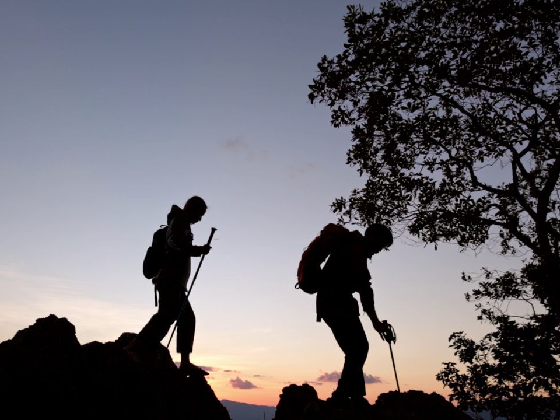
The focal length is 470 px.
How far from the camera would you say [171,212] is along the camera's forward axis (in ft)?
21.1

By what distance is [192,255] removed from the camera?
20.1 ft

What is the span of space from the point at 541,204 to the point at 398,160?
3.40m

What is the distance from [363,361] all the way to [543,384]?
31.1ft

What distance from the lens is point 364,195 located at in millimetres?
12852

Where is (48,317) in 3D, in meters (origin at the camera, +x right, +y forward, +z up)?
(-2.70, 5.37, -1.25)

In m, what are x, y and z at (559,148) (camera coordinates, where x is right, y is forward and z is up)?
(7.17, 12.68, 1.59)

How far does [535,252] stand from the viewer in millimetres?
13161

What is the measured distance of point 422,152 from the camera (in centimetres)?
1251

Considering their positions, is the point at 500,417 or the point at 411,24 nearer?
the point at 411,24

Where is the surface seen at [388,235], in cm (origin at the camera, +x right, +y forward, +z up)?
(139, 623, -33)

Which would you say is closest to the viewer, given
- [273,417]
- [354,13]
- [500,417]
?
[273,417]

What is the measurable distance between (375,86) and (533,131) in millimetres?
4351

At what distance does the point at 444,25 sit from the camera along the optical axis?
11.6 metres

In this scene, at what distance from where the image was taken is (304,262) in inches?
242

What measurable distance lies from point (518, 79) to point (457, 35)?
2.06m

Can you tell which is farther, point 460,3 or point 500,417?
point 500,417

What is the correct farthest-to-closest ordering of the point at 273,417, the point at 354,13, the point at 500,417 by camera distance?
1. the point at 500,417
2. the point at 354,13
3. the point at 273,417

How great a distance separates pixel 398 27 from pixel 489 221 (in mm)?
5569

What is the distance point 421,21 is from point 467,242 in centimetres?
580

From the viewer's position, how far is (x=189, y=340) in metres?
6.20

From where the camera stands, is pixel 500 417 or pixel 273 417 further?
pixel 500 417

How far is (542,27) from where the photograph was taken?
11699 millimetres
